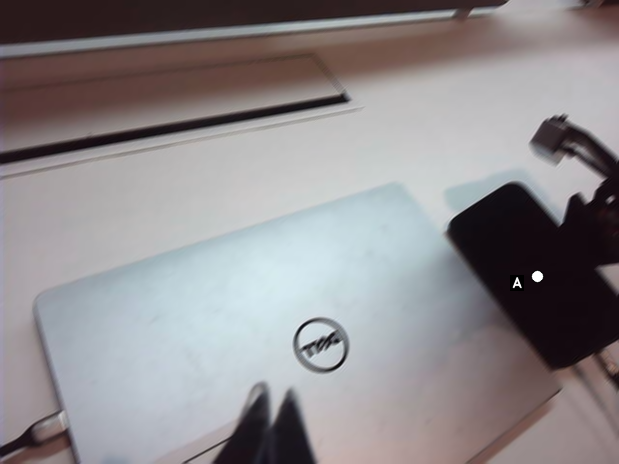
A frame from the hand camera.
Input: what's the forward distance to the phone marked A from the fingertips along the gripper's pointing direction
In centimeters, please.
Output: roughly 25.5 centimeters
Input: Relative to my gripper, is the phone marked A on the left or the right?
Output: right
